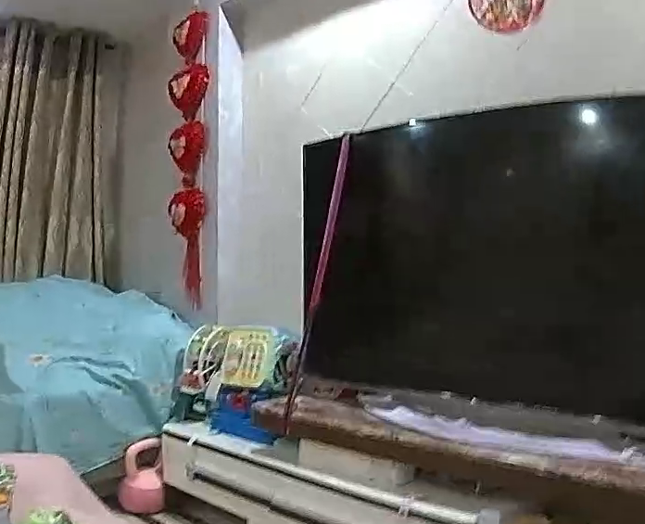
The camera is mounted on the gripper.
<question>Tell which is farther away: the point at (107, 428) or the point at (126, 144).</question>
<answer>The point at (126, 144)</answer>
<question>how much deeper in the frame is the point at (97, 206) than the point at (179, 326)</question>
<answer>2.5 ft</answer>
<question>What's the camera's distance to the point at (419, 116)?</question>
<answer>5.6 ft</answer>
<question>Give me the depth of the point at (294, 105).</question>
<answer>6.8 ft</answer>
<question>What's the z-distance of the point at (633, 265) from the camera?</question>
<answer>3.5 ft</answer>
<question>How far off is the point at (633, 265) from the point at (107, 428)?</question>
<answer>5.3 ft</answer>
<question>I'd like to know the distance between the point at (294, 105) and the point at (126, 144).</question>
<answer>4.0 ft</answer>
